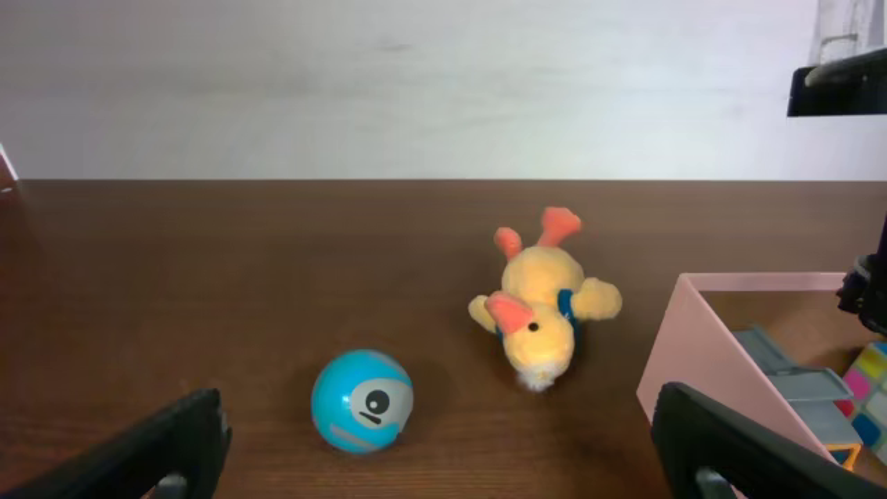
If I add a logo on one half, which half keeps it off the multicoloured puzzle cube at pixel (864, 409), left or right?
left

Using pixel coordinates with the origin at the top-left corner, does the multicoloured puzzle cube at pixel (864, 409) have a smaller x value than the round blue-and-grey toy?
no

Holding the gripper still, which way must the round blue-and-grey toy be shifted, right or left as the camera sees it, to end up at the gripper?
right

